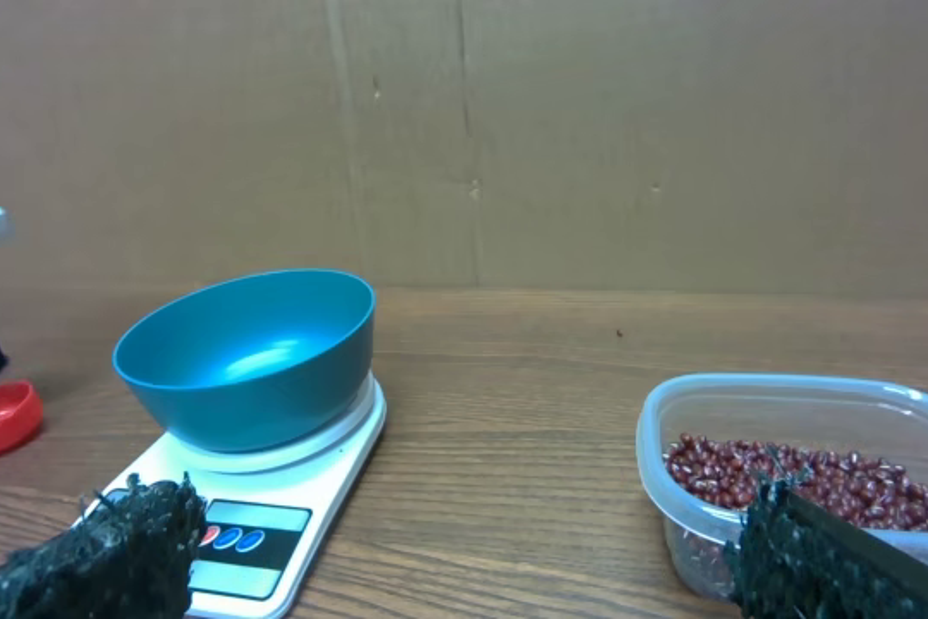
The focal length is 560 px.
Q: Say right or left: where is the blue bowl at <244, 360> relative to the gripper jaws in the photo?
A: left
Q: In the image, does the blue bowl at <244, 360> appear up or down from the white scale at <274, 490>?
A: up
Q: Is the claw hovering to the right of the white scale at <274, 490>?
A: Yes.
